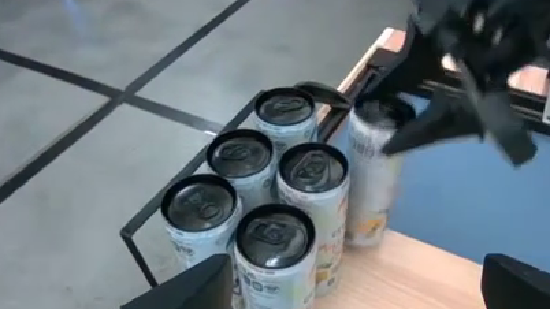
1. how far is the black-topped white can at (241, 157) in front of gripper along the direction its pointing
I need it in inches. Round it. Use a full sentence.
To be level with the black-topped white can at (241, 157), the gripper must still advance 10 inches.
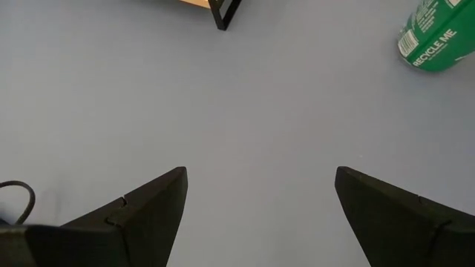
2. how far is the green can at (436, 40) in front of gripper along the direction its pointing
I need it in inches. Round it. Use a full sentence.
To be level with the green can at (436, 40), the gripper must still advance 5 inches.
